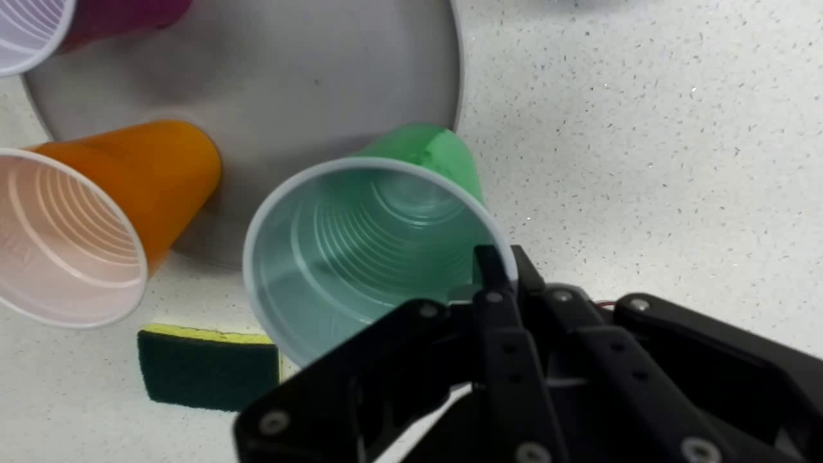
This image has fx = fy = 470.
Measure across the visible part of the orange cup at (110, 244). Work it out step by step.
Real size ≈ 9.5 cm
Edges: (110, 132), (110, 323)
Apparent size = 323 - 132 = 191 px
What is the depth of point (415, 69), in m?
0.281
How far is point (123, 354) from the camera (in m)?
0.387
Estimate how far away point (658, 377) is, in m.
0.088
